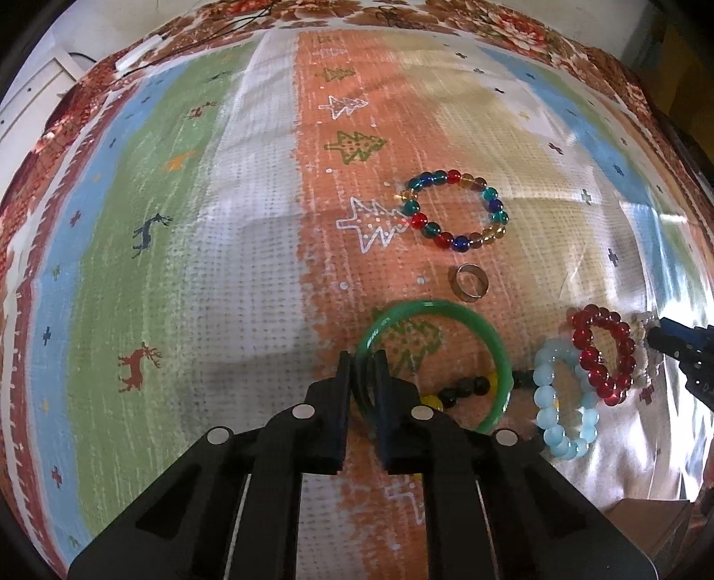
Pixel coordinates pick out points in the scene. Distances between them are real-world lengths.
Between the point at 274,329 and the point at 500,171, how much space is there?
0.185 m

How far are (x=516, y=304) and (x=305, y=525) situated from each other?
0.155 metres

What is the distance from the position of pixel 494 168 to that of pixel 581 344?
0.136 meters

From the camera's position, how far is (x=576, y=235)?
0.154 metres

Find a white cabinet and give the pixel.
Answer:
(27, 103)

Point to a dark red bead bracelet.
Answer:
(625, 353)

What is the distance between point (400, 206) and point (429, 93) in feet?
0.528

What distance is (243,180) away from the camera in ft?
0.520

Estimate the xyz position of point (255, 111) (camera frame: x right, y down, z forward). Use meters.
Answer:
(-0.093, -0.161, 0.189)

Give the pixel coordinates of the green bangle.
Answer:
(487, 330)

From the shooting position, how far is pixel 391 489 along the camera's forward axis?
9.7 centimetres

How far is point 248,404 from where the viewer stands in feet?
0.354

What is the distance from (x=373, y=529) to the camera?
8.8 centimetres

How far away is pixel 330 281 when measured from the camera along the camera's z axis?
13.4 cm

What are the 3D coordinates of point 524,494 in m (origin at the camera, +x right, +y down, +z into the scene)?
(0.038, 0.046, 0.043)

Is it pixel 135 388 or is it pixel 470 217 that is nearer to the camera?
pixel 135 388

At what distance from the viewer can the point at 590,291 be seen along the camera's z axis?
0.139 m

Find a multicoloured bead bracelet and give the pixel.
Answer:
(455, 210)

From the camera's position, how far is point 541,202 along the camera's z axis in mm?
162

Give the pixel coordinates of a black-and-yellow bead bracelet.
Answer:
[469, 386]

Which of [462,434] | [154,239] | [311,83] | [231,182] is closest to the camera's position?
[462,434]

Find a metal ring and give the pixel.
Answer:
[467,277]

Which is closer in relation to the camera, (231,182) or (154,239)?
(154,239)
